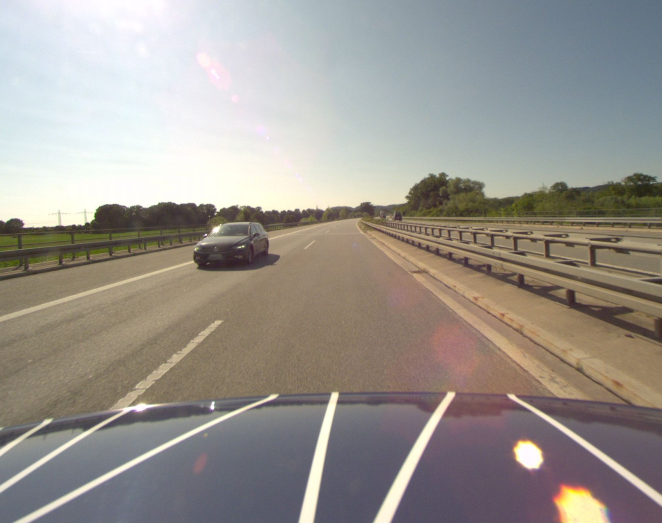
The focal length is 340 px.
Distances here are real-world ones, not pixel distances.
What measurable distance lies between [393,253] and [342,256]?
7.37 ft

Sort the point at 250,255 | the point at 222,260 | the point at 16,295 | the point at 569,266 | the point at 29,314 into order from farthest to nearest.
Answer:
the point at 250,255, the point at 222,260, the point at 16,295, the point at 569,266, the point at 29,314

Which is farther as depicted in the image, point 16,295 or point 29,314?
point 16,295

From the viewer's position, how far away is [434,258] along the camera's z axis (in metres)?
11.3

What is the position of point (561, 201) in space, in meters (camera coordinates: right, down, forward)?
(29.74, -7.79, 43.23)

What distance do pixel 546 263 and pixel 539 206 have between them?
139 feet

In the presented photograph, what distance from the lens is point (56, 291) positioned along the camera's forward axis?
8642mm

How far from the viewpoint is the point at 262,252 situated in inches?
545

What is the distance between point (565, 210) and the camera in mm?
45097

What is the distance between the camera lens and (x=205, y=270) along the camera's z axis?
1164 cm

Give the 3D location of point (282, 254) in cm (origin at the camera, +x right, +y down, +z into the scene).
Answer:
(-223, -37, 1577)

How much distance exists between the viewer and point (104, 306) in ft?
23.0

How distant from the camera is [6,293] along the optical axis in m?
8.51

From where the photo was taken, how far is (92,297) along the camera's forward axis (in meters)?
8.13

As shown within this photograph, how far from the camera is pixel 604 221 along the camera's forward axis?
2228 cm

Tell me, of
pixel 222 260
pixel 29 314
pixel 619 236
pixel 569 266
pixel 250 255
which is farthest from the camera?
pixel 619 236

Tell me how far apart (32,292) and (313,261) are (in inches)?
313

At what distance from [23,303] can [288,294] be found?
5.52 metres

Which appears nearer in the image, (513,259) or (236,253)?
(513,259)

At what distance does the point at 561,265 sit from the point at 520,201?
150ft

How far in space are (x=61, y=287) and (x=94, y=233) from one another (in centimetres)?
765

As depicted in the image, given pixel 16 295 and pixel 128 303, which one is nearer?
pixel 128 303

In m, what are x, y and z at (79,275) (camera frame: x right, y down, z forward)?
(-7.93, 0.40, 11.04)
